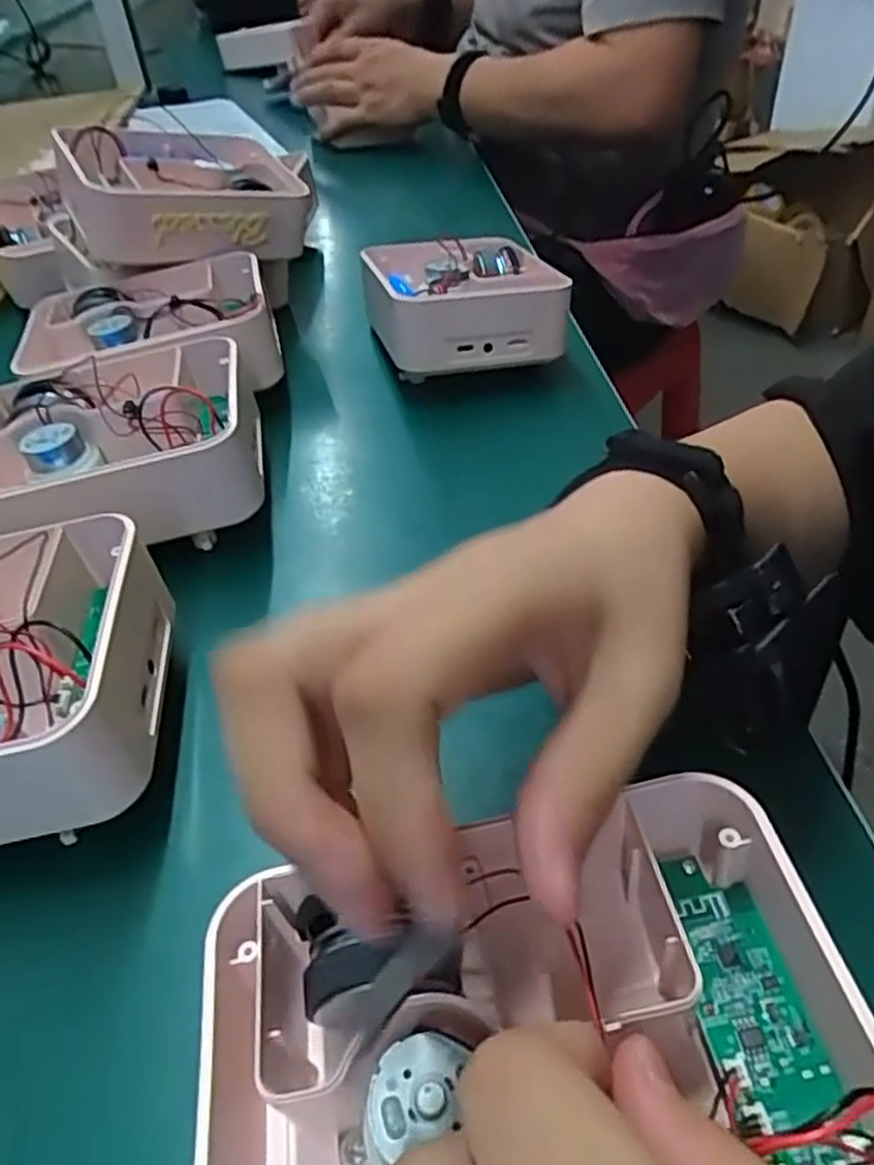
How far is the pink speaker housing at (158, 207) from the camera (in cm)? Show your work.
Edges: (60, 196), (311, 196)
Real span: about 15.3 cm
Span in pixels = 311 - 60 = 251 px
Focal length: about 770 px
Distance from the camera = focal length * real span / span in pixels = 770 * 15.3 / 251 = 46.9 cm
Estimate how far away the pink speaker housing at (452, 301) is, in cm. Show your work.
Edges: (366, 310), (570, 310)
Real span: about 12.1 cm
Span in pixels = 570 - 366 = 204 px
Distance from the camera = focal length * real span / span in pixels = 770 * 12.1 / 204 = 45.7 cm
